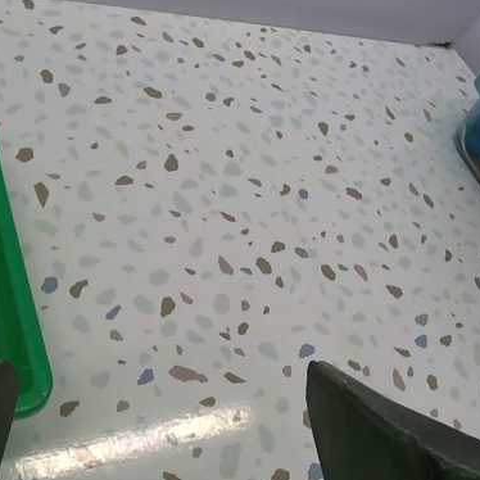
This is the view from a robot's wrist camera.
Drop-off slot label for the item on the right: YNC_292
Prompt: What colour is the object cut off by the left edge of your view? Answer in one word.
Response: Green

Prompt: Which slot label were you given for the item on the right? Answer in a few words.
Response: YNC_292

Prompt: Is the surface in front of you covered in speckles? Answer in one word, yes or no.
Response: Yes

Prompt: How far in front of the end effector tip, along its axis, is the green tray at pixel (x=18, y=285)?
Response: 0.130m or so.

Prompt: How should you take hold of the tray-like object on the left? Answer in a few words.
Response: Gently, by its raised edge

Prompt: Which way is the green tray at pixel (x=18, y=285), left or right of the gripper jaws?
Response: My answer: left.

